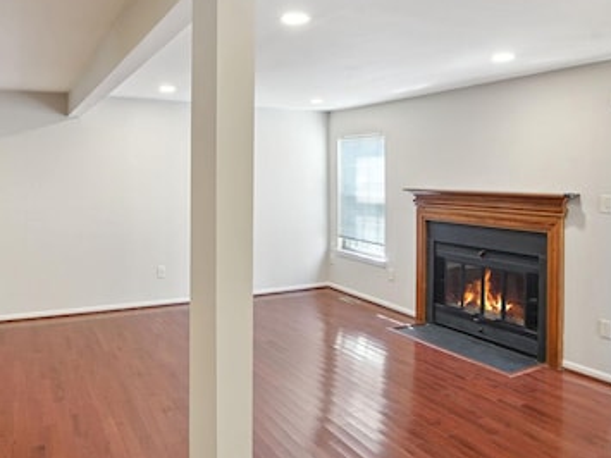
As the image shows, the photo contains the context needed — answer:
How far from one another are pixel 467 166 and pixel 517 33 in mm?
1973

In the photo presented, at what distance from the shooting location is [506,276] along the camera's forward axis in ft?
15.1

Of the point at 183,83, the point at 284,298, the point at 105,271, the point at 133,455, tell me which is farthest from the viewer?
the point at 284,298

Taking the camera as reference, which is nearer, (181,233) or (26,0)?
(26,0)

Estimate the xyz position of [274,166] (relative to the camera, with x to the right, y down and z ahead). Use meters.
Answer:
(-0.43, -0.83, 6.05)

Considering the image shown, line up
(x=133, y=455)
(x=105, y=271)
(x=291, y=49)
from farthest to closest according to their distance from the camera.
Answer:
(x=105, y=271), (x=291, y=49), (x=133, y=455)

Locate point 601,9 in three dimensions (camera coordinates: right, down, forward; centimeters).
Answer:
(148, -113, 255)

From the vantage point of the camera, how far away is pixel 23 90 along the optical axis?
438 cm

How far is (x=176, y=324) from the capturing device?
481 cm

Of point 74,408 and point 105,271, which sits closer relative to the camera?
point 74,408

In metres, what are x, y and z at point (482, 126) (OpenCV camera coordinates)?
(1.61, -0.98, 4.63)

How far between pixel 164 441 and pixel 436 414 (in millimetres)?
1688

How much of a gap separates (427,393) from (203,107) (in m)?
2.86

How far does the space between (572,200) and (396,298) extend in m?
2.15

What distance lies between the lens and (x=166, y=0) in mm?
1659

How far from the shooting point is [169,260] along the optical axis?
214 inches

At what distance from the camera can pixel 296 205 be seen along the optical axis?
6313 millimetres

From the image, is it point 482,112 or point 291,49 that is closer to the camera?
point 291,49

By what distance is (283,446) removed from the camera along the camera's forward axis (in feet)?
9.05

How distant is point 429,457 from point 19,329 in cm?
378

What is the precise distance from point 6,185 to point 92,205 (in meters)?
0.88

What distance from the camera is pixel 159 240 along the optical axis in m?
5.35

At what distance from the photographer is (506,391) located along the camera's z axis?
3.70 meters
